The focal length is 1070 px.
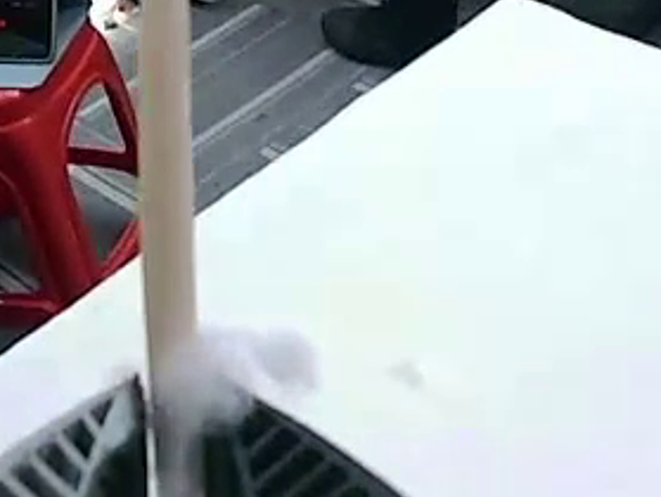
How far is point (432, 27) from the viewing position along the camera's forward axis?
1.82 m

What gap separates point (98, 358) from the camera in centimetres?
50.6

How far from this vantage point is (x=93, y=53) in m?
1.25

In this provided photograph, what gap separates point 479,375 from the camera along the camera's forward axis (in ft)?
1.60

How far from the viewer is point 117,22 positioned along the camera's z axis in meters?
1.92

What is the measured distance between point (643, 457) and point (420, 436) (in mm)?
89

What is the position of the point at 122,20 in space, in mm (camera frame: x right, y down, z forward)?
(-380, -419, 1917)

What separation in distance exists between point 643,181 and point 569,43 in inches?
5.06

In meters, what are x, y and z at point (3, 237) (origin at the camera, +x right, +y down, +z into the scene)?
(-0.478, -0.015, 1.528)

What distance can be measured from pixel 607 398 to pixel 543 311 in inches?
2.14

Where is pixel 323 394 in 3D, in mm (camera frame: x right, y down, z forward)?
(-3, 65, 485)

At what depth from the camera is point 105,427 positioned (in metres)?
0.12

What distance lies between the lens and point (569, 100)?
2.052 feet

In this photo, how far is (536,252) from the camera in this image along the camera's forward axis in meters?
0.54

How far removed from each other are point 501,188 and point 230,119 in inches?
49.27

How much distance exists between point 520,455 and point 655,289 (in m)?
0.12

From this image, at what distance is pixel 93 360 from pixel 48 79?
74.4 centimetres

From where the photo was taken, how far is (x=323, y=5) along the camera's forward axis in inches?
79.13
